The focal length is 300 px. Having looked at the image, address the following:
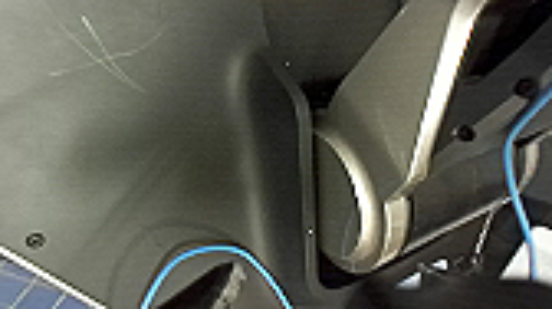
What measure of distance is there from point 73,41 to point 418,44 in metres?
0.192

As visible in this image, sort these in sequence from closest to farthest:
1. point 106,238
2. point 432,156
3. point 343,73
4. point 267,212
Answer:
point 432,156 → point 106,238 → point 267,212 → point 343,73

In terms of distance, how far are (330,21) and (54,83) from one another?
22.5cm

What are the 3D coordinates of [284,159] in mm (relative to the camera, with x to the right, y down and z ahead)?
(9, -2, 214)

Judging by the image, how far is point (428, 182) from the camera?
18.3cm

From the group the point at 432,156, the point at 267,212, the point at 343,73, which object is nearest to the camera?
the point at 432,156

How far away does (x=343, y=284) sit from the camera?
263 mm

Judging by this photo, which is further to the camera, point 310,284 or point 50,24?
point 310,284

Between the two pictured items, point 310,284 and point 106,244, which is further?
point 310,284

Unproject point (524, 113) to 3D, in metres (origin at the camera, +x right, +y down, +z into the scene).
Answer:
(0.135, -0.027, 0.157)

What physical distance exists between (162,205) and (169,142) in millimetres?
45

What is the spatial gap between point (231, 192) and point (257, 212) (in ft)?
0.090

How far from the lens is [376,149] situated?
17.4 cm

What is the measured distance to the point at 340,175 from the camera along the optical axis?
19.3cm

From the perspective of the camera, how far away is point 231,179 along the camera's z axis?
0.751 feet

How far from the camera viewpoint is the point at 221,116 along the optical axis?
219mm

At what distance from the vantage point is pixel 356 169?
0.599 ft

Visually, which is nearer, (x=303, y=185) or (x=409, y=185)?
(x=409, y=185)

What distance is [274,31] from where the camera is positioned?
0.249m

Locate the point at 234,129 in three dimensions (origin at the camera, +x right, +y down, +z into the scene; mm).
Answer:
(-28, -25, 223)

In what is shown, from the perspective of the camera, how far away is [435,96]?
149mm

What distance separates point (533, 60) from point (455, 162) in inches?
2.43

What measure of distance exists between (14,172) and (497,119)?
272mm
